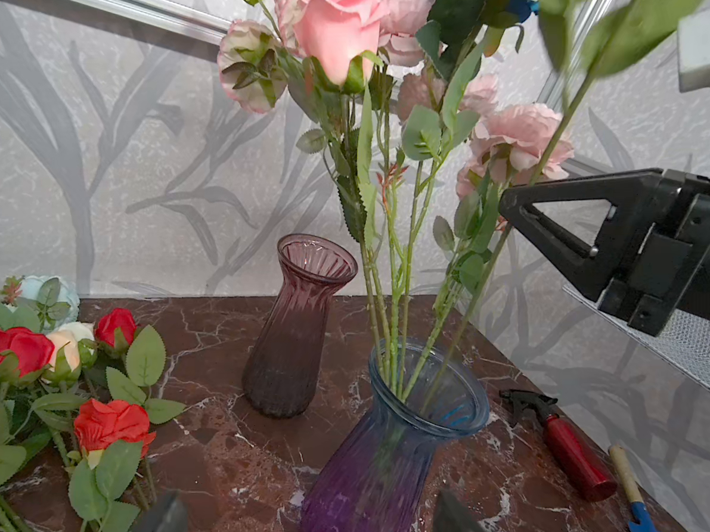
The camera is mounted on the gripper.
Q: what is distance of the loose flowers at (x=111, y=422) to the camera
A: 358 mm.
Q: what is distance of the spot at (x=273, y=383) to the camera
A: 494 mm.
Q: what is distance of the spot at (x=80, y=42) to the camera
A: 463 mm.
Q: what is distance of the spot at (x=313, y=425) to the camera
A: 534 mm.
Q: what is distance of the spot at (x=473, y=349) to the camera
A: 853 mm.
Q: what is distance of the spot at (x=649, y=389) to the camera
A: 728 mm.
